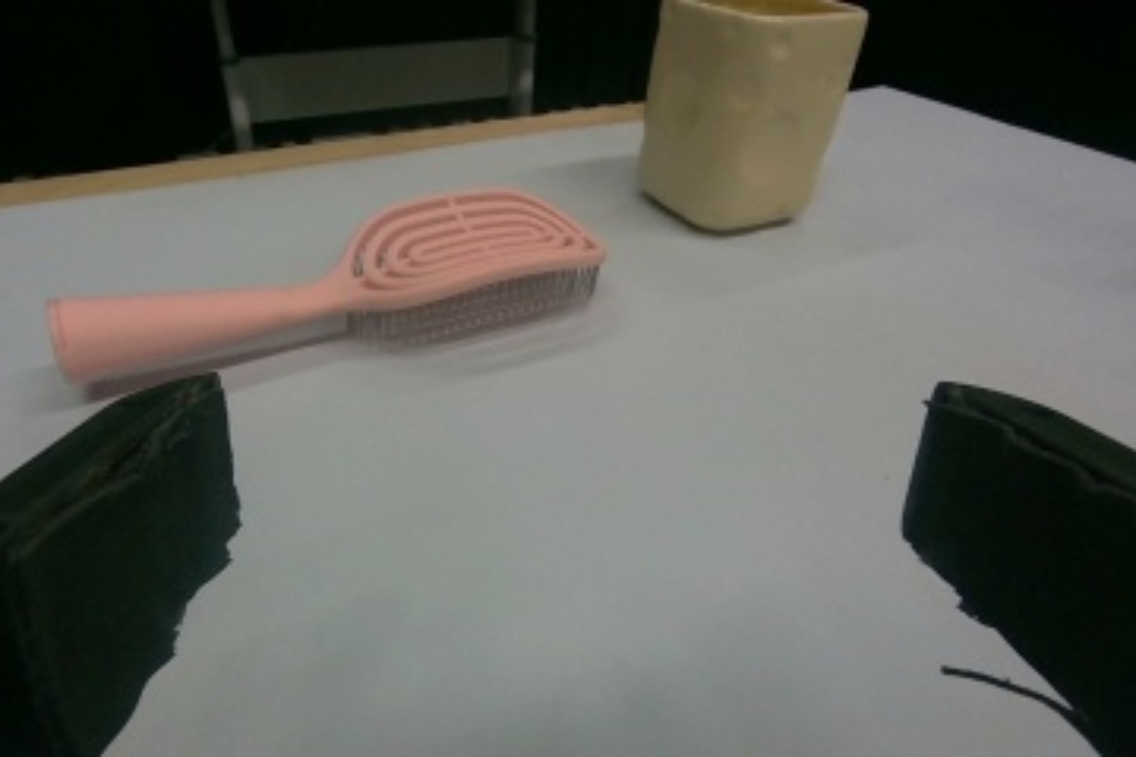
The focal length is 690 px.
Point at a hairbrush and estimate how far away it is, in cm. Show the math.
Position in the image: (358, 285)
Edges: (51, 333), (596, 242)
Apparent span = sqrt((596 - 51)^2 + (333 - 242)^2) = 553 px
Real span ≈ 21.8 cm
Distance = focal length * real span / apparent span = 690 * 21.8 / 553 = 27.2 cm
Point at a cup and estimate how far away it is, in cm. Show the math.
Position in the image: (749, 108)
Edges: (649, 98), (833, 125)
Apparent span = sqrt((833 - 649)^2 + (125 - 98)^2) = 186 px
Real span ≈ 9.8 cm
Distance = focal length * real span / apparent span = 690 * 9.8 / 186 = 36.4 cm
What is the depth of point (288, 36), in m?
1.647
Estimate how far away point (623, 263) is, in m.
0.354
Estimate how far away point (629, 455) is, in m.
0.241
